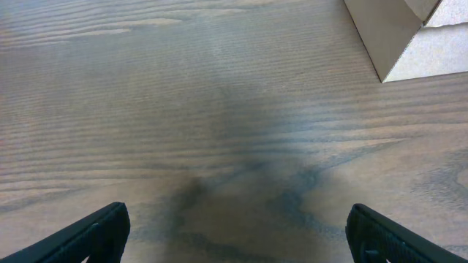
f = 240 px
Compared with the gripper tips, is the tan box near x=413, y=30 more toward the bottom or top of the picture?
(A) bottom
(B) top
(B) top

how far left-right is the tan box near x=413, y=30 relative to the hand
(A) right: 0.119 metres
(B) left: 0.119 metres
(A) right: 0.119 metres

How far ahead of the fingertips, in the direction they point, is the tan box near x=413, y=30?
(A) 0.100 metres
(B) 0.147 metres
(A) 0.100 metres

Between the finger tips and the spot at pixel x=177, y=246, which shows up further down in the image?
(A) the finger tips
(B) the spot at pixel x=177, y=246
(B) the spot at pixel x=177, y=246

